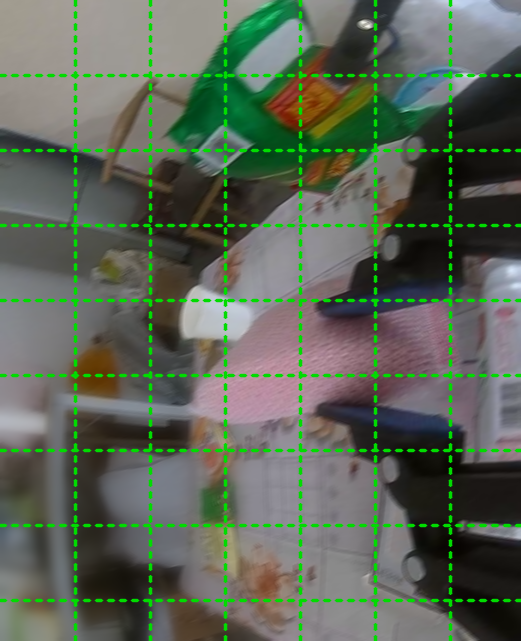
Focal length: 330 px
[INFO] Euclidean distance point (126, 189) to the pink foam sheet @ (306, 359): 1.97 metres
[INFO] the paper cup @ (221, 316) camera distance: 0.44 metres
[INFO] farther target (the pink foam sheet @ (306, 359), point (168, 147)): Point (168, 147)
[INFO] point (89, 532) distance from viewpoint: 1.38 metres
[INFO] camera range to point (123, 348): 1.44 metres
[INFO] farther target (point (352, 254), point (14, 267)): Point (14, 267)
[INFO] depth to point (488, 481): 0.04 metres
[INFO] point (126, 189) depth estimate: 1.73 metres
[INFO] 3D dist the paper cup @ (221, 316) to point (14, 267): 2.05 metres
